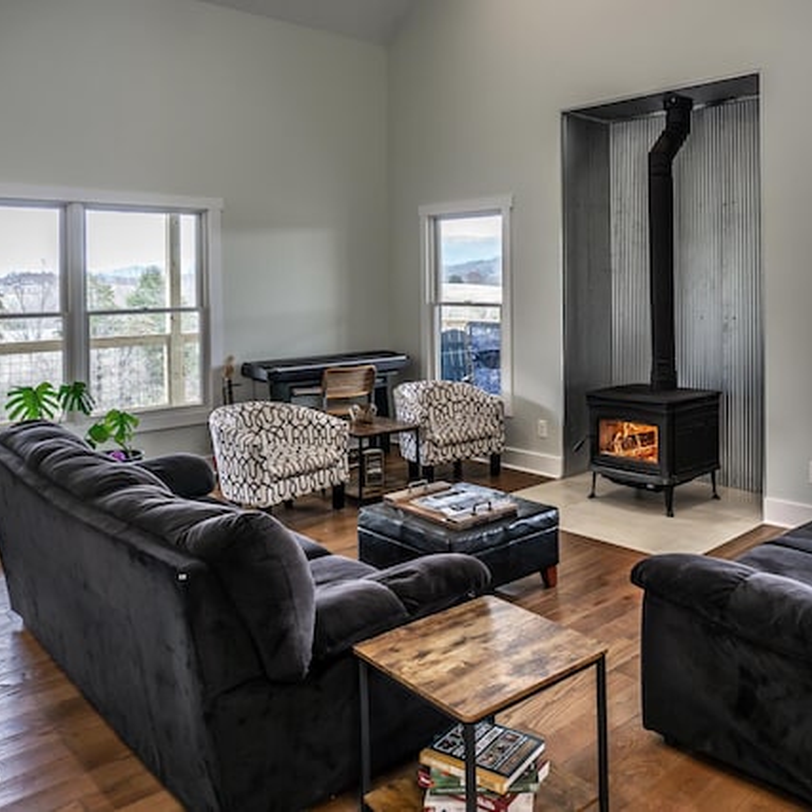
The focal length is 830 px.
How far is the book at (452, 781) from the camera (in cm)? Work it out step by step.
Edges: (417, 781), (547, 777)
Physical size ~ 32.0 cm
Apparent size = sqrt((547 - 417)**2 + (781 - 777)**2) = 130 px
Distance = focal length * physical size / apparent size = 830 * 32.0 / 130 = 204.3 cm
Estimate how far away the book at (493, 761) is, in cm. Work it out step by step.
Edges: (420, 754), (537, 776)
Physical size ~ 30.0 cm
Apparent size = sqrt((537 - 420)**2 + (776 - 754)**2) = 119 px
Distance = focal length * physical size / apparent size = 830 * 30.0 / 119 = 209.2 cm
